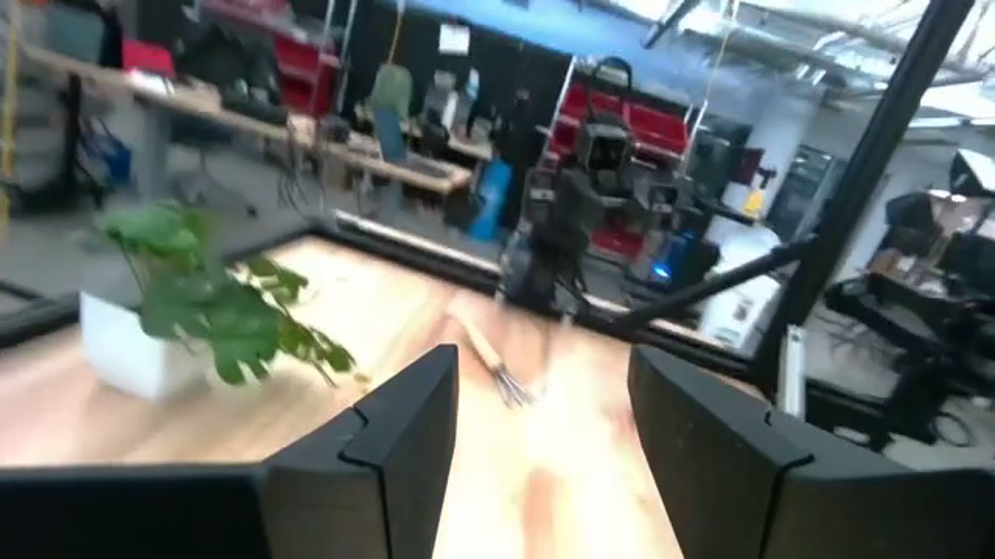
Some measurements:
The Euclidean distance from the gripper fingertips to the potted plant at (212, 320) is 27.4 centimetres.
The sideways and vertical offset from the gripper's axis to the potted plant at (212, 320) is 18.9 centimetres to the left and 7.1 centimetres down.
